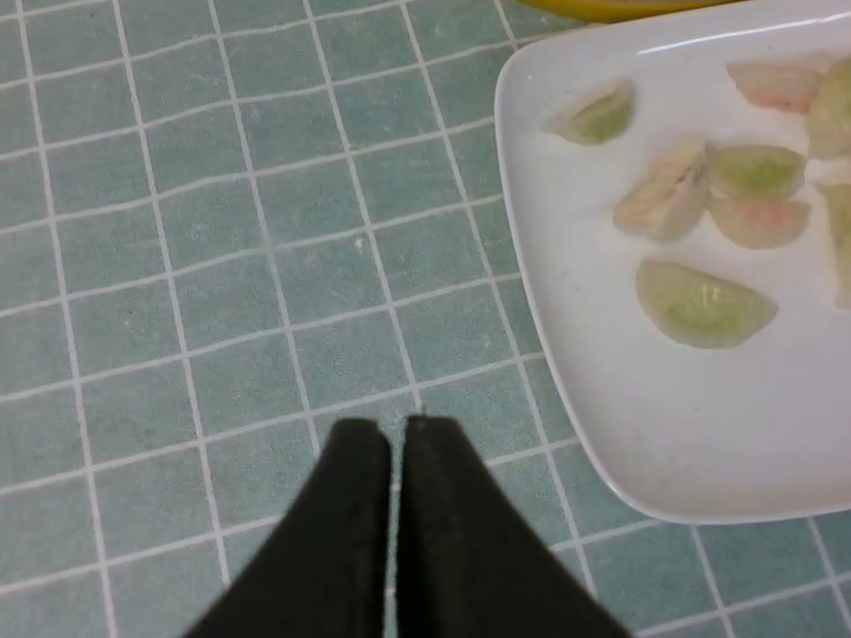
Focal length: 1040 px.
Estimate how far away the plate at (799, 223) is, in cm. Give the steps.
Actual size ≈ 23.9 cm
Endpoints: (761, 0), (849, 508)
Apparent size = √((849 - 761)² + (508 - 0)²) = 516 px
Depth = focal length × actual size / apparent size = 1040 × 23.9 / 516 = 48.2 cm
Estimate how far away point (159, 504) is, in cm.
43.5
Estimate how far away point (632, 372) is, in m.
0.45
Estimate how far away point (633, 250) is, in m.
0.47
